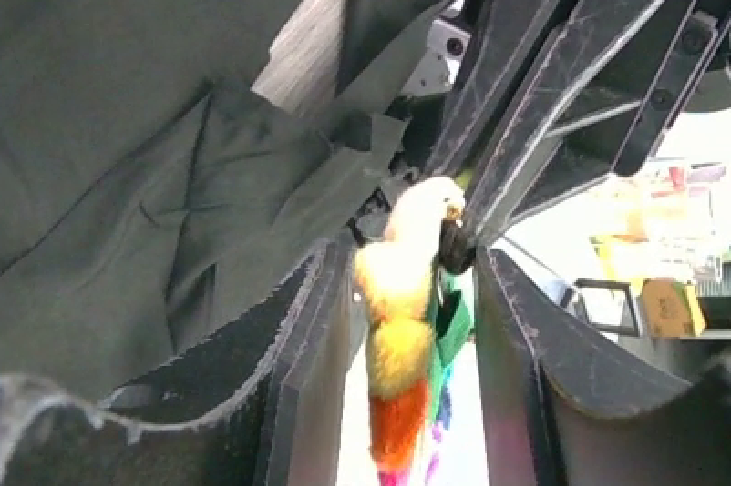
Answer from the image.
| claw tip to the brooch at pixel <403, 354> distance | 21 millimeters |
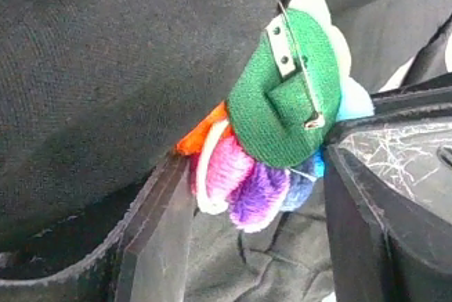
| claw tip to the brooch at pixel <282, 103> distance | 20 millimeters |
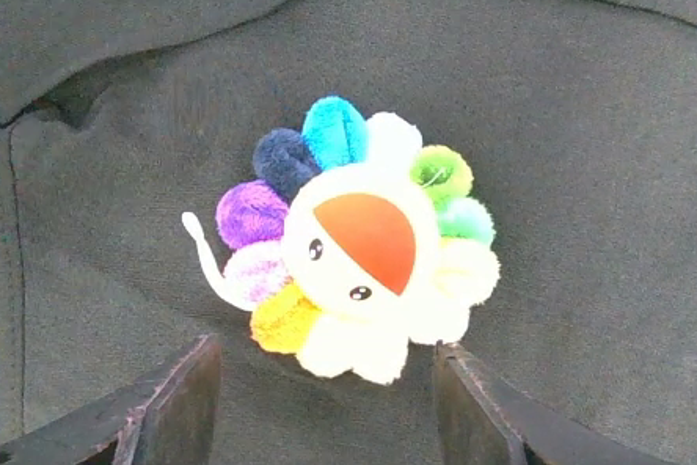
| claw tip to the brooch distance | 30 millimeters |
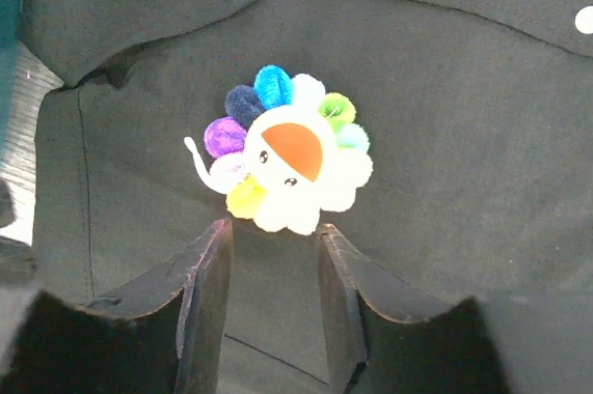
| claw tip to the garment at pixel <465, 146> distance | 101 millimeters |
